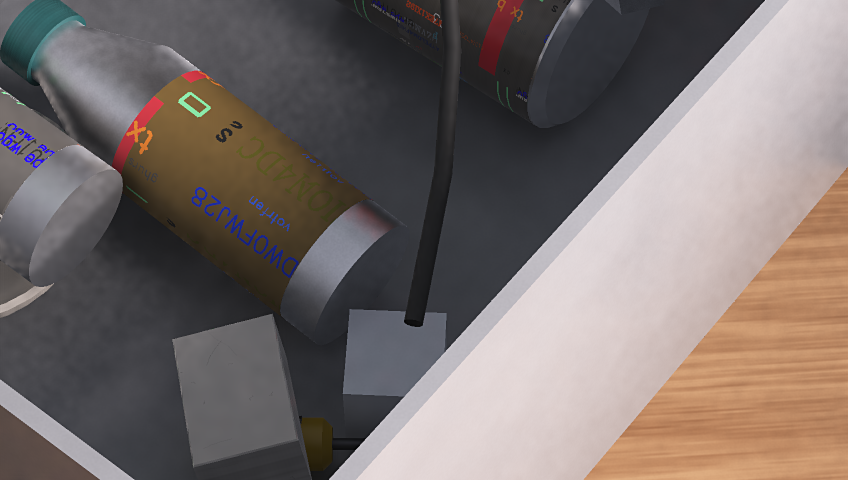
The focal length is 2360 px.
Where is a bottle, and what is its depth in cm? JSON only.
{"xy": [212, 169], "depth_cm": 78.8}
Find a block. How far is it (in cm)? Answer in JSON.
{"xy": [240, 403], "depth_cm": 75.1}
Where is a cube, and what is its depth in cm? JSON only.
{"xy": [385, 363], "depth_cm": 77.5}
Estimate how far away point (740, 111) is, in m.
0.706
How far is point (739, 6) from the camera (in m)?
0.896
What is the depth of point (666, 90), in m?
0.875
